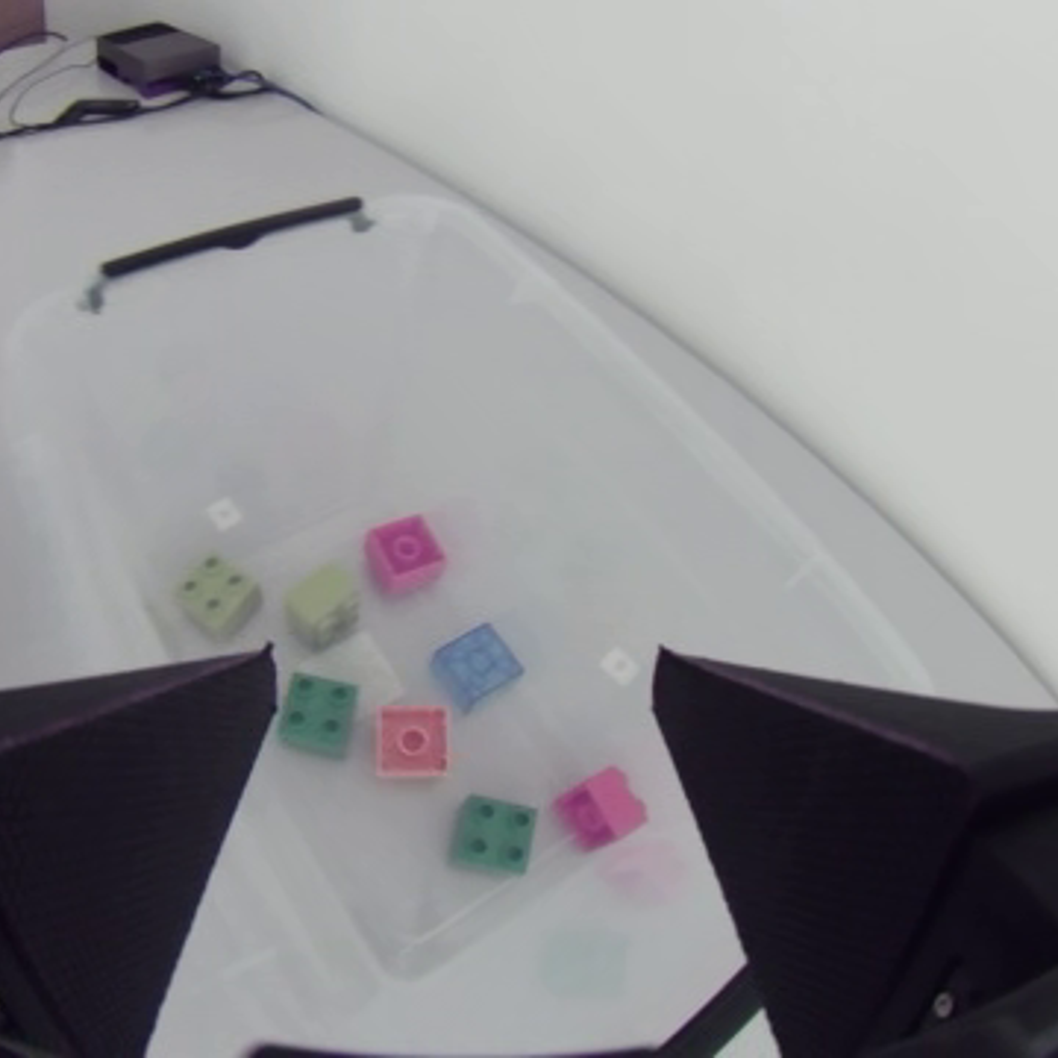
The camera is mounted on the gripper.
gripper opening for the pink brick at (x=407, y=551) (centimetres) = 3.8
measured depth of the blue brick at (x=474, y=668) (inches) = 12.1
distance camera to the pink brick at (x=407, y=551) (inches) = 13.5
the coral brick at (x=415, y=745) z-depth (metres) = 0.281
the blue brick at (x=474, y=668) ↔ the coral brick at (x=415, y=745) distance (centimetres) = 4.7
